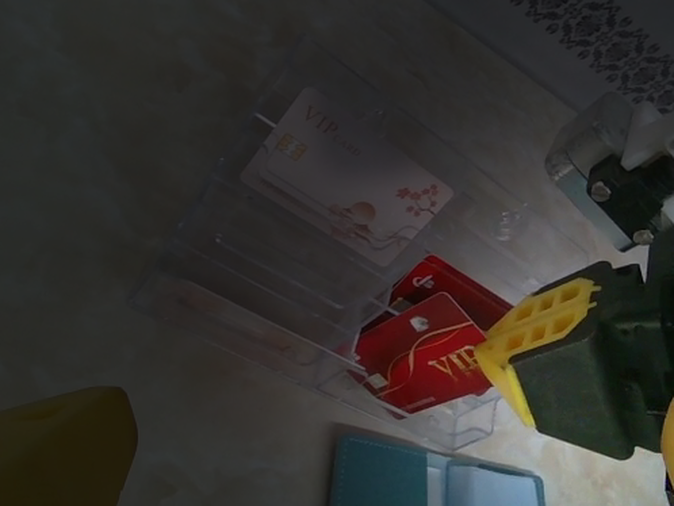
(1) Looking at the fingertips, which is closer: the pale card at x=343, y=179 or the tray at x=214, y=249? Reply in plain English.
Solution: It's the pale card.
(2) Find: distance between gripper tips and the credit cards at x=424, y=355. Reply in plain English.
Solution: Around 0.151 m, I'd say.
